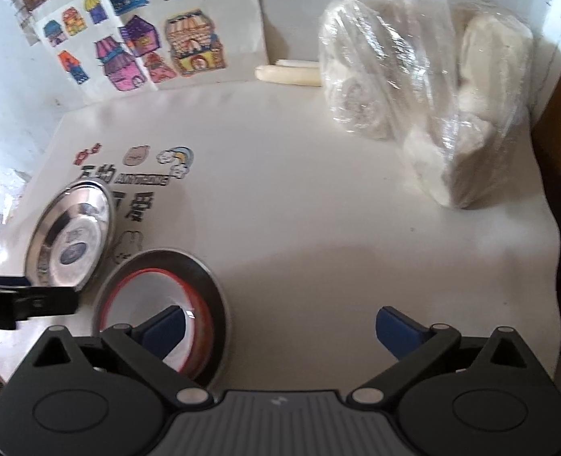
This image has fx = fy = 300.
[request] what depth is the pale stick at column 289, row 73 at
Answer in cm. Reply in plain English.
[reply] The depth is 32.9 cm.
[request] distance camera the white bowl at column 147, row 300
Answer in cm. Reply in plain English.
[reply] Depth: 20.5 cm.
[request] how far away is the steel bowl at column 212, row 291 from the pale stick at column 289, row 73
Answer in cm. Reply in plain English.
[reply] Roughly 27.3 cm.
[request] camera to the steel bowl at column 212, row 291 distance pls
Answer in cm. Reply in plain English.
[reply] Roughly 19.1 cm.
[request] Estimate the distance from the camera to the spot at pixel column 89, row 19. Answer in cm. Reply in plain English.
[reply] The depth is 28.0 cm.
[request] The spot at pixel column 159, row 35 closer than 58 cm to the lens? (Y/N)
[reply] Y
[request] Between the spot at pixel column 38, row 239 and the spot at pixel column 128, row 430, which is nearer the lens? Reply in plain English.
[reply] It's the spot at pixel column 128, row 430.
[request] Checking: how far is the spot at pixel column 335, row 213 from the white bowl at column 147, row 300 in cm? Reply in plain English.
[reply] Best guess: 17.1 cm.
